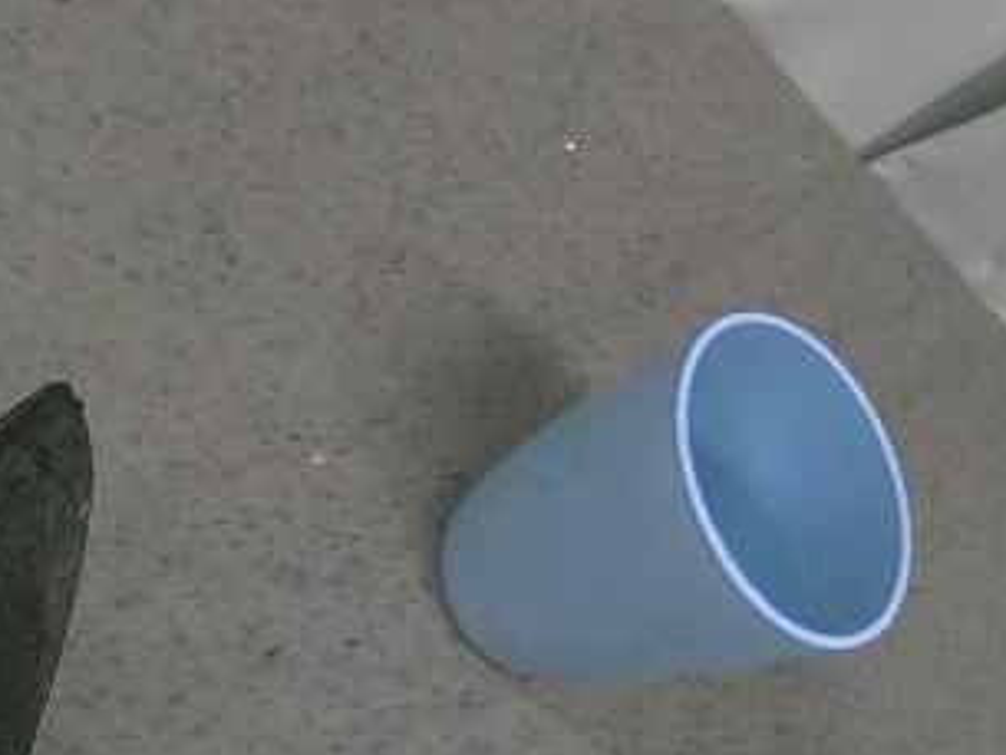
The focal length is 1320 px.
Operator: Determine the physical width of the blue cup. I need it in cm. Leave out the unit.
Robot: 6.9
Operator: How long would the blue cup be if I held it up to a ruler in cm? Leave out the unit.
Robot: 11.7
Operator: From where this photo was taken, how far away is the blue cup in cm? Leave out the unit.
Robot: 27.0
